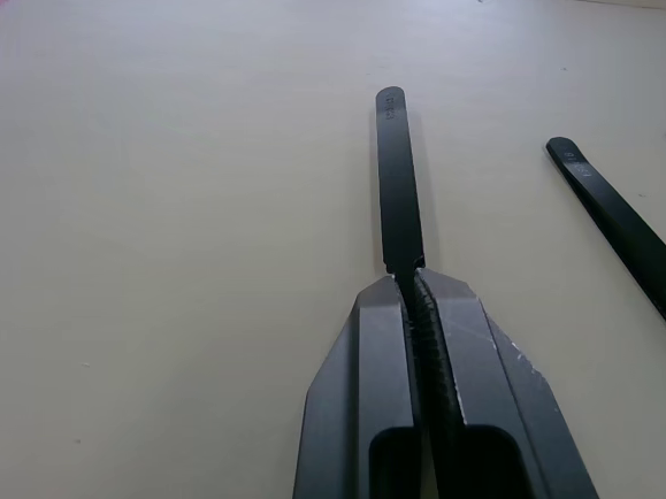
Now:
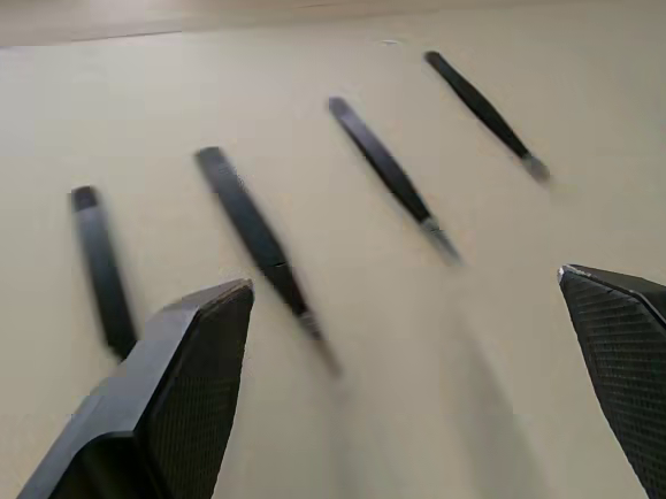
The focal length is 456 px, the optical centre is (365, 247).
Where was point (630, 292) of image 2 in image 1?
on the gripper
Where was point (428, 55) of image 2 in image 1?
out of view
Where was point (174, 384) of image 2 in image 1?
on the gripper
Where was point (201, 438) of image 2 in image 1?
on the gripper
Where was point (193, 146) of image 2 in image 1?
out of view
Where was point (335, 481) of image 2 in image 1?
out of view
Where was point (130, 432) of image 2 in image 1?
on the gripper
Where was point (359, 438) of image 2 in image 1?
out of view
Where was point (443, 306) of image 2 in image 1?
out of view
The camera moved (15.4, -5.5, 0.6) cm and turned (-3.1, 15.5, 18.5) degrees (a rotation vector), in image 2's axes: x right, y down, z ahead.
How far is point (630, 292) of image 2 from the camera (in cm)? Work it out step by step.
Same point in image 1: it moves with the camera, so can't triangulate
Depth ≈ 7.5 cm
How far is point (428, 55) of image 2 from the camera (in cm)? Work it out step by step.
Same point in image 1: out of view, so can't triangulate
Depth ≈ 22.3 cm
